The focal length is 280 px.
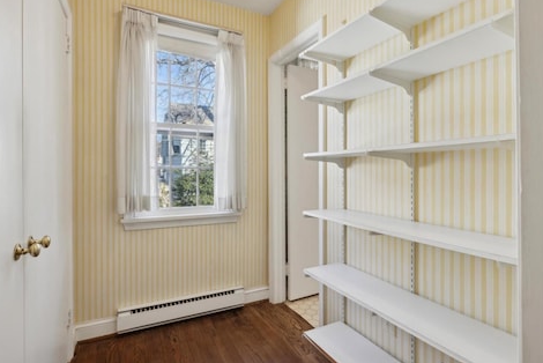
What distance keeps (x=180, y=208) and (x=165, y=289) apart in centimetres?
67

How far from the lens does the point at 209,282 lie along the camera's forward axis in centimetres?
251

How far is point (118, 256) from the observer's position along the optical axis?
7.14 feet

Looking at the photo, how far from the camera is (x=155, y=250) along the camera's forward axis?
7.53 ft

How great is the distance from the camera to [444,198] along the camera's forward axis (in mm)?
1305

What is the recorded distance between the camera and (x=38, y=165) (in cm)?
122

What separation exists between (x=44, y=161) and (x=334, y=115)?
1.68 metres

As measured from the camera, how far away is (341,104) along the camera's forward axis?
182cm

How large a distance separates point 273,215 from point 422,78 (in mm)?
1731

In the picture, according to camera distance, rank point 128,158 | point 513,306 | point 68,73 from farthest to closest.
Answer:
1. point 128,158
2. point 68,73
3. point 513,306

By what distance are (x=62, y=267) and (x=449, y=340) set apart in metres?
2.02

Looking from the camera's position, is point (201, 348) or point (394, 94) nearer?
point (394, 94)

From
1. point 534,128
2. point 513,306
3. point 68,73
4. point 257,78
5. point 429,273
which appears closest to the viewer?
point 534,128

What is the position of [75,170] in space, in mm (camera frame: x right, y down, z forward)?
(-1428, -86, 1995)

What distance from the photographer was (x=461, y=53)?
1.10m

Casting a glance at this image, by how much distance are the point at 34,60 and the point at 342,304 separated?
209cm

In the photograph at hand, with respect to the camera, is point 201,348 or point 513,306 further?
point 201,348

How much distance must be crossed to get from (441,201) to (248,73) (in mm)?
1980

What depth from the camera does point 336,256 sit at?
6.37 feet

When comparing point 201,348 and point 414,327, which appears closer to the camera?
point 414,327

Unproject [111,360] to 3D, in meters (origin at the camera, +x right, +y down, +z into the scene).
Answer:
(-1.06, 1.17, 1.89)

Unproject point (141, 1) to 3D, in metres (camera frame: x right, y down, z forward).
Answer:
(-1.05, -1.45, 2.16)

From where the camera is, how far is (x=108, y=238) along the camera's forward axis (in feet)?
7.01
